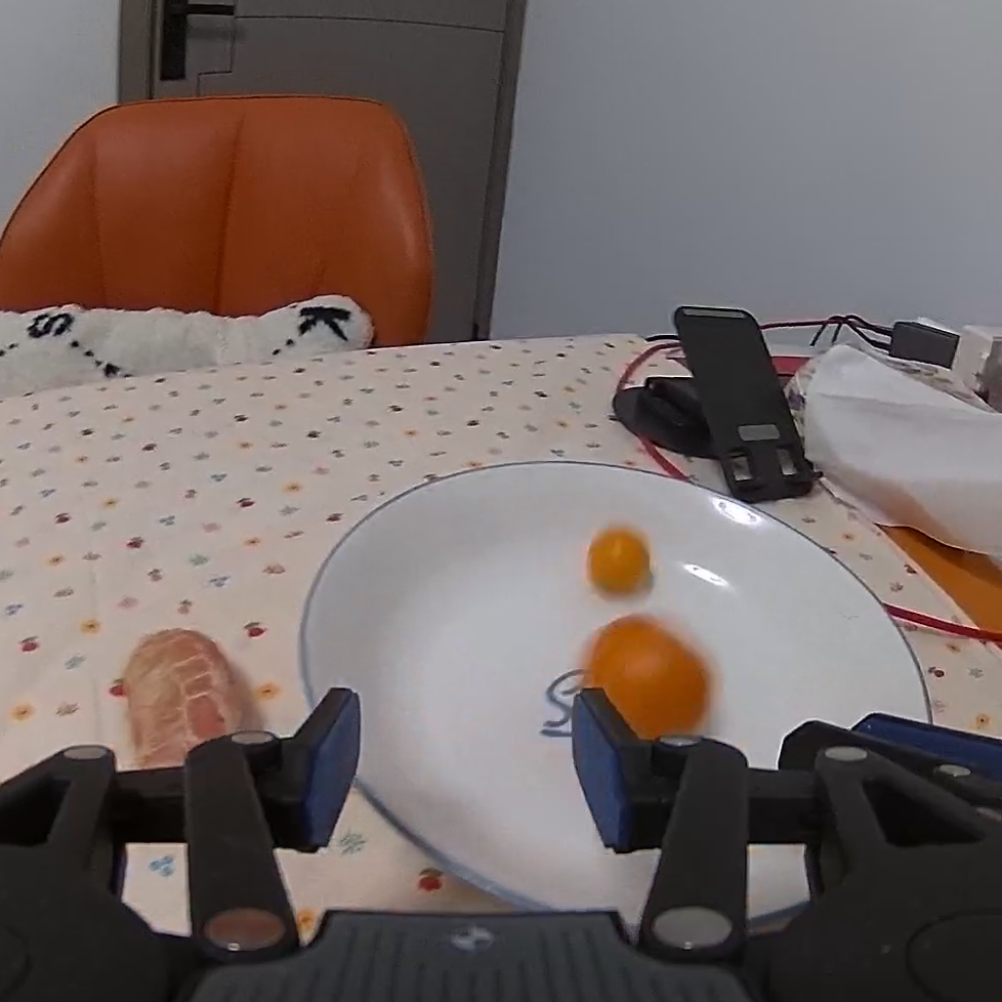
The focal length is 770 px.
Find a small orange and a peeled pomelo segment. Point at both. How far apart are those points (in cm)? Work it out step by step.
Small orange: at (644, 665), depth: about 22.2 cm
Peeled pomelo segment: at (183, 698), depth: about 21.6 cm
Gap across the image: about 13.9 cm
Depth gap = 22.2 - 21.6 = 0.6 cm
Straight-line distance = sqrt(gap across the image^2 + depth gap^2) = sqrt(13.9^2 + 0.6^2) = 13.9 cm
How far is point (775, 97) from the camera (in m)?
0.921
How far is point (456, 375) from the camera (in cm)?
47.3
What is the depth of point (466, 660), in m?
0.260
